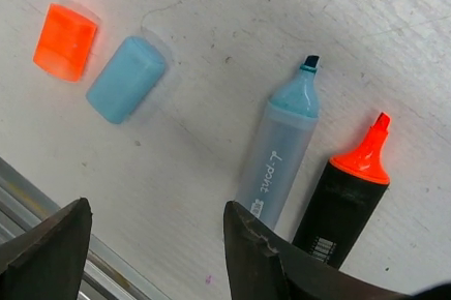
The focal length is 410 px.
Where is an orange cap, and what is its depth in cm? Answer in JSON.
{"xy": [66, 40], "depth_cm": 20.2}
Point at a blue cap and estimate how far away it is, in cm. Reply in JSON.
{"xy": [126, 78], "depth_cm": 19.2}
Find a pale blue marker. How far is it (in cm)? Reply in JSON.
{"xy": [281, 154], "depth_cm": 18.4}
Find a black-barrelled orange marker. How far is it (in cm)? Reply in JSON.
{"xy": [349, 201], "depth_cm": 18.0}
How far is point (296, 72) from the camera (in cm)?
18.4
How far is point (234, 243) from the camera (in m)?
0.126
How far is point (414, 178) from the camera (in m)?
0.183
